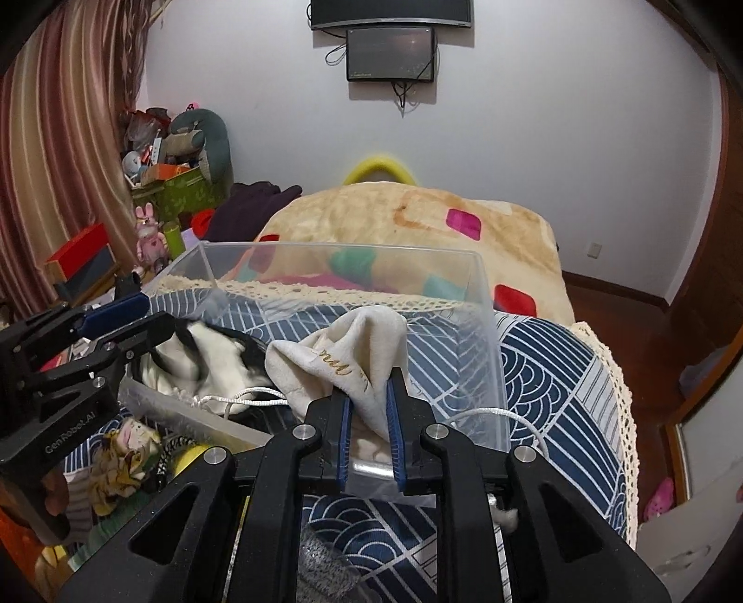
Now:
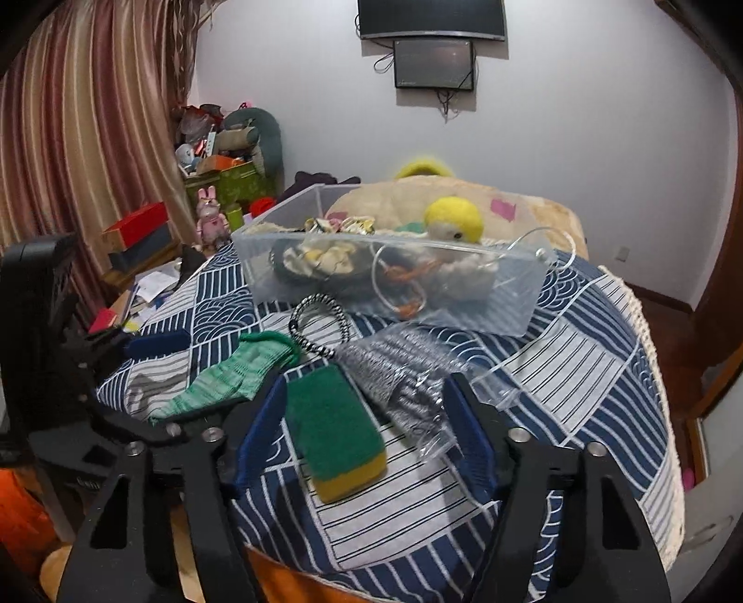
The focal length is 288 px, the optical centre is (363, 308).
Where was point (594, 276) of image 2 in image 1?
[575, 376]
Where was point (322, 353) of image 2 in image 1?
hidden
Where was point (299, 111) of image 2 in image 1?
[247, 110]
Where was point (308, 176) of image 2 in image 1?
[245, 187]
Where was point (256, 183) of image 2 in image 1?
[202, 190]
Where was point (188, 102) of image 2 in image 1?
[136, 106]
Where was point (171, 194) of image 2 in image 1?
[118, 207]
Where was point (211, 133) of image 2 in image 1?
[157, 139]
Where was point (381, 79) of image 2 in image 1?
[333, 72]
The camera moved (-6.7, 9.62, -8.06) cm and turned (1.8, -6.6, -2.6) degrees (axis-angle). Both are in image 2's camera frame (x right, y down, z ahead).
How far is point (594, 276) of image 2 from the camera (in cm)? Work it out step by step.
Match in image 1: (575, 376)
Lens distortion: too large to triangulate
Estimated depth: about 22.5 cm
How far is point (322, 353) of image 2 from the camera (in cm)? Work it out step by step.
Match in image 1: hidden, so can't triangulate
Estimated depth: about 21.0 cm
